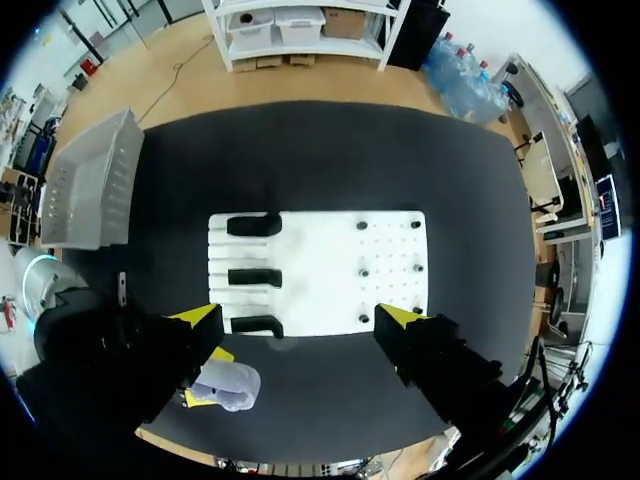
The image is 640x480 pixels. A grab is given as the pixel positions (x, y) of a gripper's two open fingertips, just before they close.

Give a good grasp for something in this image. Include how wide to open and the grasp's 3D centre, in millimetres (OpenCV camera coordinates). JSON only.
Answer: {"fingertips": [[257, 306], [261, 336]], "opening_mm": 40, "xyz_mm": [-58, 108, 237]}

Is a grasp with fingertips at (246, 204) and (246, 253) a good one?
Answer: Yes

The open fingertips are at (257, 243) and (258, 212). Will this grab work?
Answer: Yes

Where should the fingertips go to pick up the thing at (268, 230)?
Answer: [[256, 246], [257, 210]]

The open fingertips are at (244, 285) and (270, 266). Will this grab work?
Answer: No

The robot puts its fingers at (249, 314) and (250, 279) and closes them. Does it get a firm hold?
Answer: No

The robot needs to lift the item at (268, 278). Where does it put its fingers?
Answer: [[257, 259], [257, 292]]

